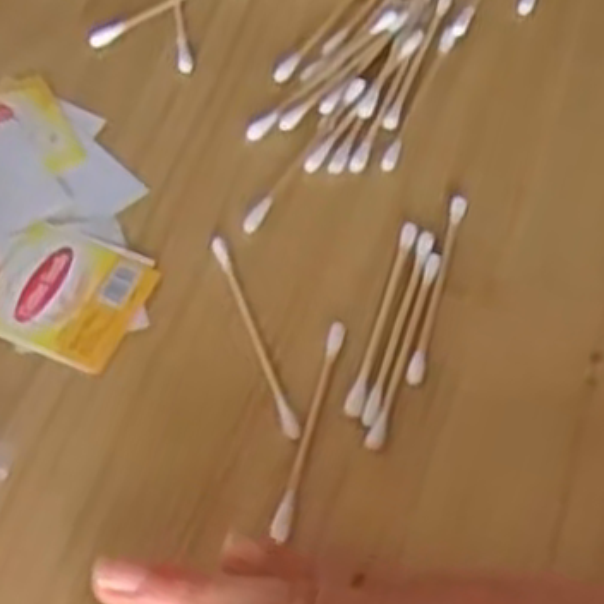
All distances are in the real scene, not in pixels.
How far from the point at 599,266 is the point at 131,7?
0.611 feet

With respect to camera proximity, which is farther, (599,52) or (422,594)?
(599,52)

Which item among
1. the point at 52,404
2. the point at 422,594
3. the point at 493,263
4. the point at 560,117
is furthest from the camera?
the point at 560,117

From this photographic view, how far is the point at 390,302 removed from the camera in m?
0.374

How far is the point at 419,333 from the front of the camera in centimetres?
36.7

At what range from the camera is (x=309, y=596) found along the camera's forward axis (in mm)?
285

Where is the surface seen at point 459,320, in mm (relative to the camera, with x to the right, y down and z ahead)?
(46, 5, 372)

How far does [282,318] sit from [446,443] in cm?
6.1

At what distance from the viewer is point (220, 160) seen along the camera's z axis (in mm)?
404

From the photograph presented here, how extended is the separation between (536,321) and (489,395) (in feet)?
0.103

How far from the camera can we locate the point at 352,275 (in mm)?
378

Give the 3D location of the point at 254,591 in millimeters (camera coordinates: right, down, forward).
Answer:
(-11, 66, 285)

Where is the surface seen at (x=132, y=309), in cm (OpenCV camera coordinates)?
(-5.0, 0.2, 36.5)

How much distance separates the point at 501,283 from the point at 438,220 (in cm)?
3.0

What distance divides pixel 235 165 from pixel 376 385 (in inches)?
3.66

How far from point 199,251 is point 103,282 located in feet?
0.102

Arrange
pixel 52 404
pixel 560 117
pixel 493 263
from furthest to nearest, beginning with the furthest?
pixel 560 117
pixel 493 263
pixel 52 404

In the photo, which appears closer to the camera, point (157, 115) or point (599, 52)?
point (157, 115)

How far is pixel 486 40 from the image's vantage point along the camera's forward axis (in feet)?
1.477

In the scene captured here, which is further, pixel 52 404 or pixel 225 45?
pixel 225 45

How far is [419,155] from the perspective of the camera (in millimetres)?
410

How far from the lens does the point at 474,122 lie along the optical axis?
0.423 m

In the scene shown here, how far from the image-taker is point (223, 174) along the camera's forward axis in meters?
0.400
